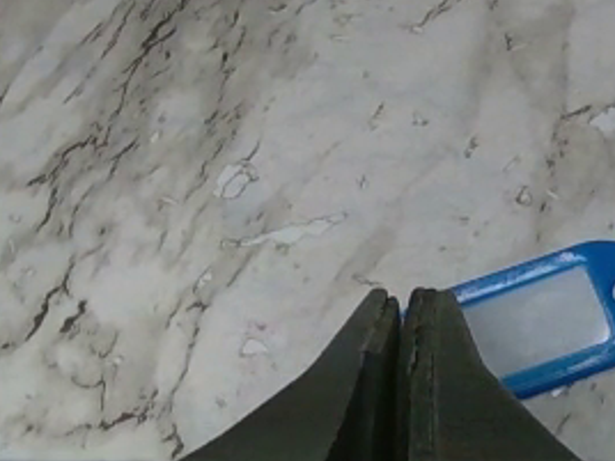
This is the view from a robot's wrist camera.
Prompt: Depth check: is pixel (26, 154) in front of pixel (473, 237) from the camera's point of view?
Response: no

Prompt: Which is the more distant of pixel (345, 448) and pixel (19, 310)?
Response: pixel (19, 310)

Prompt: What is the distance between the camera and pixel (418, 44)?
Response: 18.1 centimetres

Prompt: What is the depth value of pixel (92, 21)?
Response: 20.8 centimetres

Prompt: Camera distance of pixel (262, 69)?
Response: 18.9 centimetres

